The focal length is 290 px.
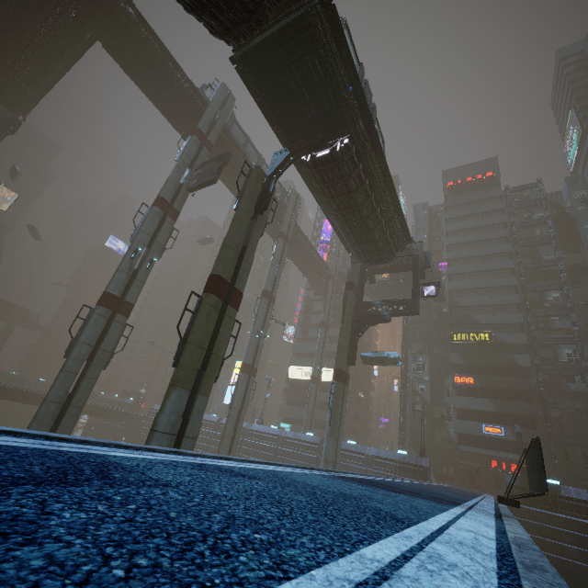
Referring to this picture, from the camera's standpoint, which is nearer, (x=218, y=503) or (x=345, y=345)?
(x=218, y=503)

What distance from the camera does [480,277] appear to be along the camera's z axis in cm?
4606

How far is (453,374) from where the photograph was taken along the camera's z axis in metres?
40.9

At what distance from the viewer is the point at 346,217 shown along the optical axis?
21562 millimetres

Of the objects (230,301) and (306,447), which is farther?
(306,447)

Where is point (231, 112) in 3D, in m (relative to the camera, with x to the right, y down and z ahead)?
(-6.99, -20.16, 32.66)

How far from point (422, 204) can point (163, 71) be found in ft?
165

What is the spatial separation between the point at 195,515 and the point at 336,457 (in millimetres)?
25146

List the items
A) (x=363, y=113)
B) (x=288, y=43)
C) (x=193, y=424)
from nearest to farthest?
1. (x=193, y=424)
2. (x=288, y=43)
3. (x=363, y=113)

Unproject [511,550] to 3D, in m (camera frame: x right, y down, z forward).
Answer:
(2.20, 2.60, 2.98)

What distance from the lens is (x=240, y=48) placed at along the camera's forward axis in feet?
50.1

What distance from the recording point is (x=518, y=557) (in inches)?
100

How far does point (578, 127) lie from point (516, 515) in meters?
70.0

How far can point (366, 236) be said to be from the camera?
75.8 feet

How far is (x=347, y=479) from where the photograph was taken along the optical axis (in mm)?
7434

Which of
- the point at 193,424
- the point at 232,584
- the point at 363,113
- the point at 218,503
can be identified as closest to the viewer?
the point at 232,584

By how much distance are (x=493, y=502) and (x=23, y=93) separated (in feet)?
182

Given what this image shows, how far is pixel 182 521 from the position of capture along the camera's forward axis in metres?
1.61

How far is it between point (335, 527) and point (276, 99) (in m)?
19.0

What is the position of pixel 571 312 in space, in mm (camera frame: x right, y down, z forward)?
(36598, 2488, 38844)

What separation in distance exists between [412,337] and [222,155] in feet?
128

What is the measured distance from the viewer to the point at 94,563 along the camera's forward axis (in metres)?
1.00

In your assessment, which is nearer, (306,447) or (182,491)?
(182,491)
